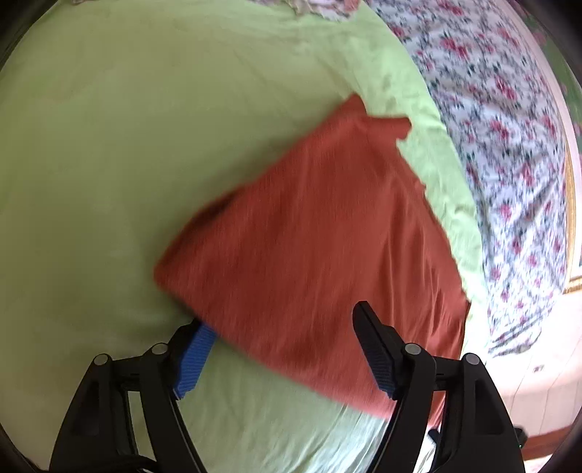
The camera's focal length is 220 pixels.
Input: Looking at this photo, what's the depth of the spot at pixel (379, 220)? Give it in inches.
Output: 7.3 inches
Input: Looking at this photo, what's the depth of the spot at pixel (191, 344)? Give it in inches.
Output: 2.9 inches
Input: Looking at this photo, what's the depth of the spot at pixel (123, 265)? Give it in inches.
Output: 2.8 inches
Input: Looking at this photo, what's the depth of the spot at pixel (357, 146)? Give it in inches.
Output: 7.2 inches
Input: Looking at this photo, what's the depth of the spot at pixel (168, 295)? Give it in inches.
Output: 3.2 inches
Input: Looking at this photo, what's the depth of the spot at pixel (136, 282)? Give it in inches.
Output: 2.9 inches
